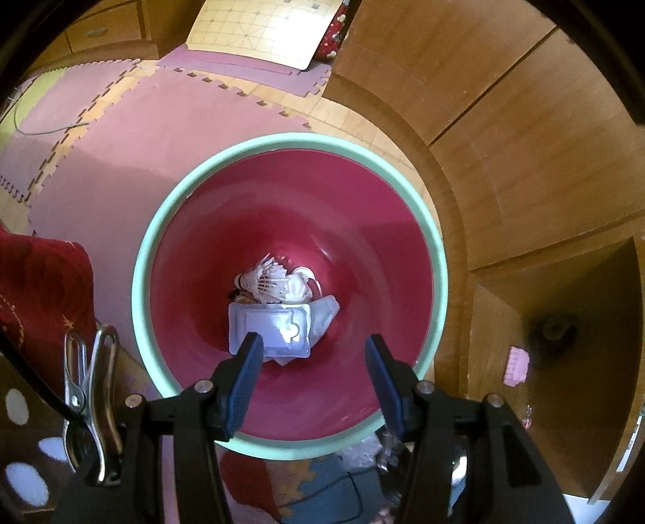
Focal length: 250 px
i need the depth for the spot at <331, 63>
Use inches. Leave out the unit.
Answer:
22.2
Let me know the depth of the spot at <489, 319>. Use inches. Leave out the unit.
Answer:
14.7
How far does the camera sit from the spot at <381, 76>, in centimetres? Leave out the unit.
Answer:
37.7
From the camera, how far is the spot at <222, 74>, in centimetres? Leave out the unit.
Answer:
47.1
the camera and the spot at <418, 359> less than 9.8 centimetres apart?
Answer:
nope
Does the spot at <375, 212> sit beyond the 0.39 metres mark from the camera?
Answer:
nope
